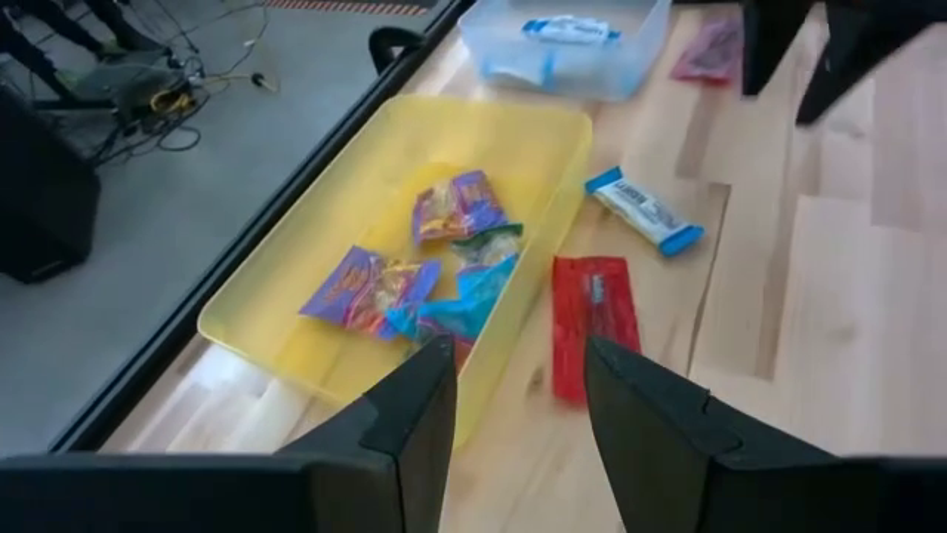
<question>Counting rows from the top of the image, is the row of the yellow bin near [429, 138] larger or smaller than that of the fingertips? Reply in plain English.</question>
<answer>The row number is smaller for the yellow bin near [429, 138].</answer>
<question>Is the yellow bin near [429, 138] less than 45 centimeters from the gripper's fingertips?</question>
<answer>yes</answer>
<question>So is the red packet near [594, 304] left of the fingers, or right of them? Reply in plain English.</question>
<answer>To reach the red packet near [594, 304], the hand has to go right.</answer>
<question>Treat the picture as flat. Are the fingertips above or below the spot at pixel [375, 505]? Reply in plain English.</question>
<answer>In the picture, the fingertips are above the spot at pixel [375, 505].</answer>
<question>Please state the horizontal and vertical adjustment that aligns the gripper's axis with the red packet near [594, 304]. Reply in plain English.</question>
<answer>The sideways and vertical offset from the gripper's axis to the red packet near [594, 304] is 6.6 centimeters right and 7.3 centimeters down.</answer>
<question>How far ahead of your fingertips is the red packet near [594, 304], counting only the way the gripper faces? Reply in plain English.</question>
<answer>The gripper's remaining advance to be level with the red packet near [594, 304] is 19.4 centimeters.</answer>
